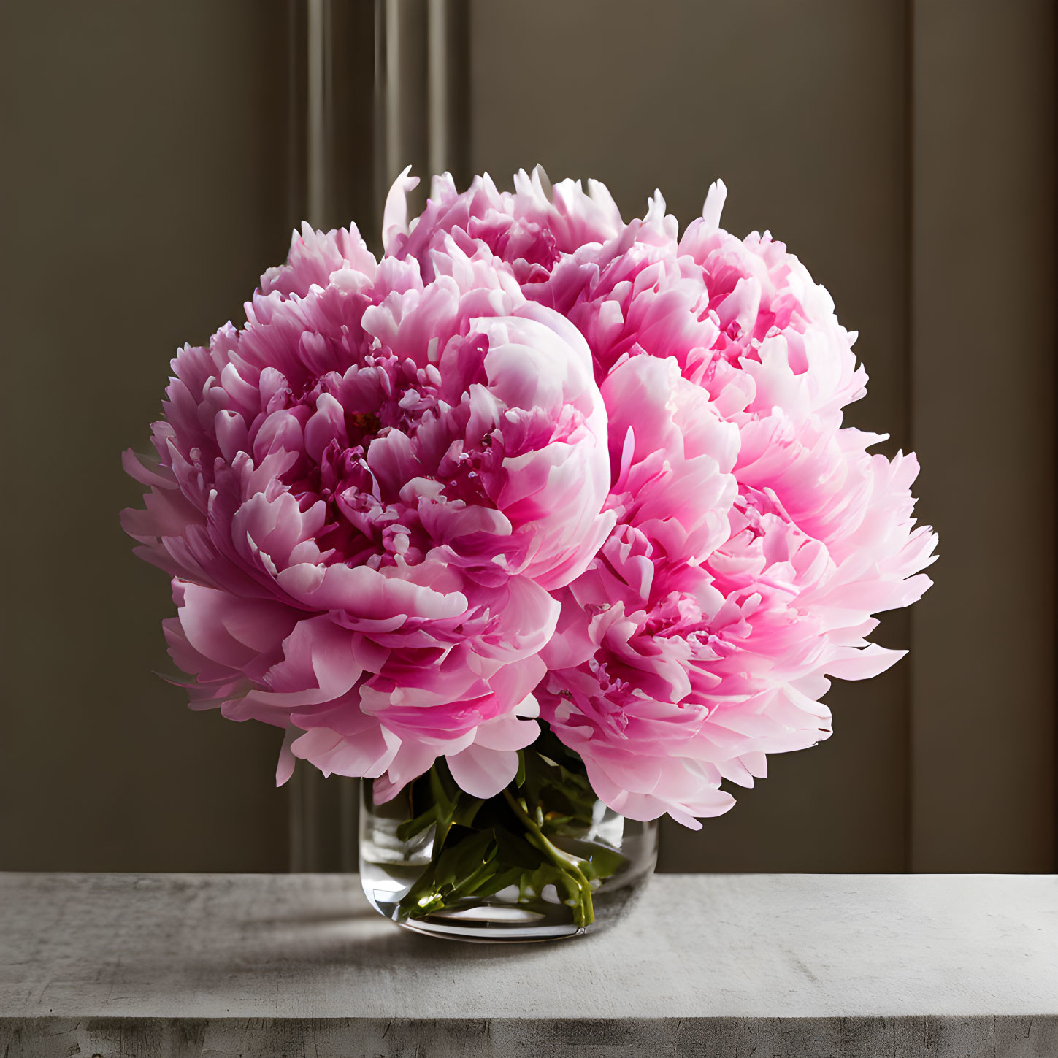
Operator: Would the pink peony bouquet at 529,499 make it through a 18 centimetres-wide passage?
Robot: No.
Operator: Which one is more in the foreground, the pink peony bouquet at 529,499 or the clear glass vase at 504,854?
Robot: The pink peony bouquet.
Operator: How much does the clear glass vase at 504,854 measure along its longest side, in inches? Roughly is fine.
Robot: 5 inches.
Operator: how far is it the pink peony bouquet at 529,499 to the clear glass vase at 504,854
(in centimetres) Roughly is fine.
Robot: 16 centimetres.
